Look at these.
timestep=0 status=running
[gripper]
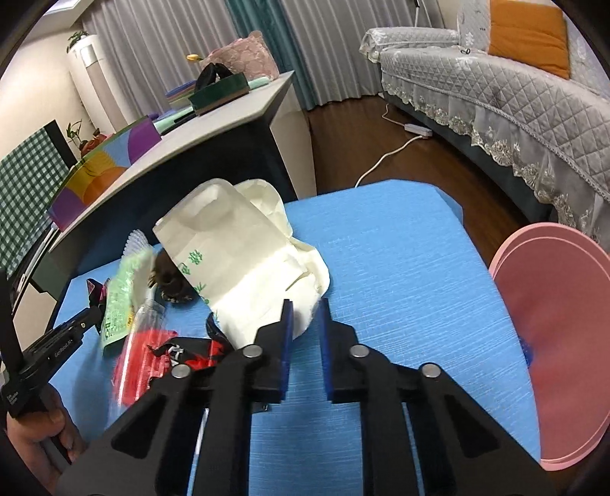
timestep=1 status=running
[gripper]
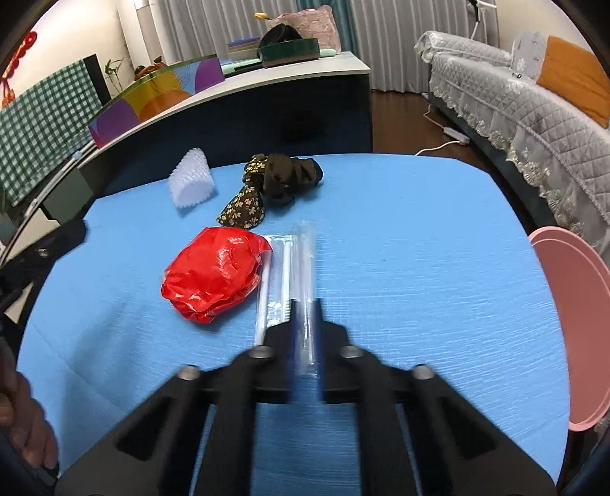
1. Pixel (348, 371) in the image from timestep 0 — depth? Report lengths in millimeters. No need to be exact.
70 millimetres
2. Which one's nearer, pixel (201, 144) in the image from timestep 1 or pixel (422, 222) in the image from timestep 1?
Pixel (422, 222) in the image from timestep 1
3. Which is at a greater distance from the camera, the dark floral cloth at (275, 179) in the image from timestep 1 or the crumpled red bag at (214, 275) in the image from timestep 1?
The dark floral cloth
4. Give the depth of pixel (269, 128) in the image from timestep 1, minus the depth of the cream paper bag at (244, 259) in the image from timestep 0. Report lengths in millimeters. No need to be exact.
93 millimetres
